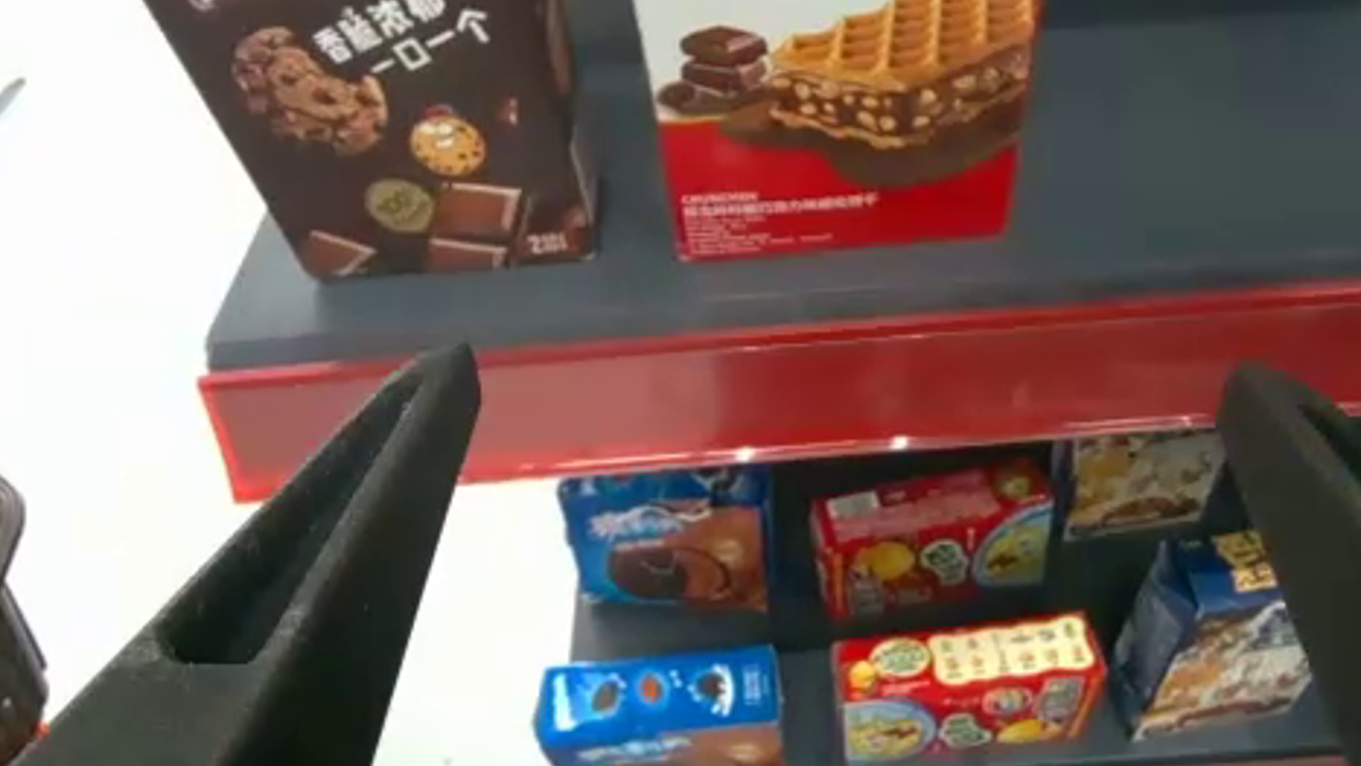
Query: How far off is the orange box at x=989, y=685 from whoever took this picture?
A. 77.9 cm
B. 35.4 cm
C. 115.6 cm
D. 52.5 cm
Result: D
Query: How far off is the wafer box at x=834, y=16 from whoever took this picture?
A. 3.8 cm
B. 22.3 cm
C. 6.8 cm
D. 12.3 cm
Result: B
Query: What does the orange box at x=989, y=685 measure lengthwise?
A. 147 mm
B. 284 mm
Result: A
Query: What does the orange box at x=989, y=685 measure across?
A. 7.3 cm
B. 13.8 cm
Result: A
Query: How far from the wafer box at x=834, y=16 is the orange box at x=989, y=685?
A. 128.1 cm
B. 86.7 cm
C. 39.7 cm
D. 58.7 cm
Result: C
